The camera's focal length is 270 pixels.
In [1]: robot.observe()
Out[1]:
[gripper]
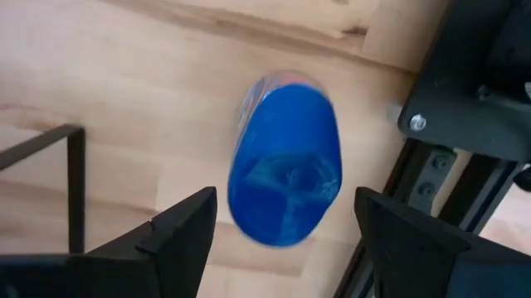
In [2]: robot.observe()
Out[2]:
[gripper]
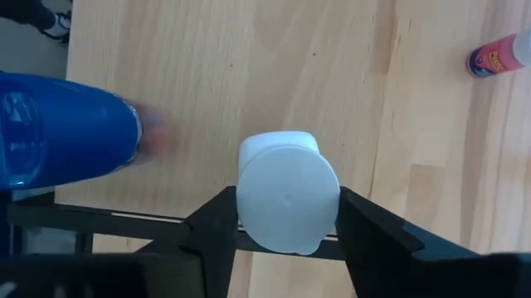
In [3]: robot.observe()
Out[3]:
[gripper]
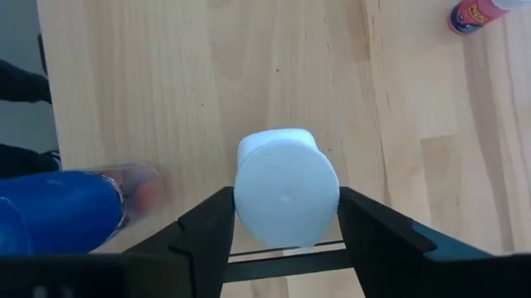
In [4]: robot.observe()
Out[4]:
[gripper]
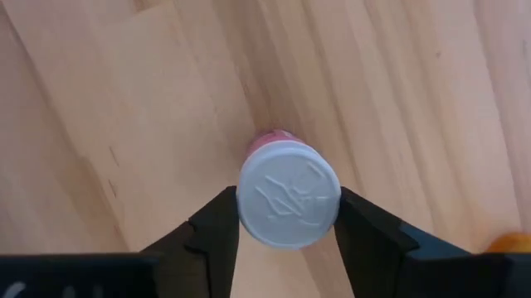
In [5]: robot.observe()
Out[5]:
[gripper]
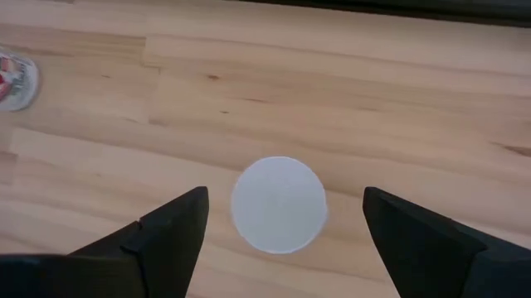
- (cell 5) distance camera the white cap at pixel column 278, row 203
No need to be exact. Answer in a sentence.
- The depth of the white cap at pixel column 278, row 203 is 13 centimetres.
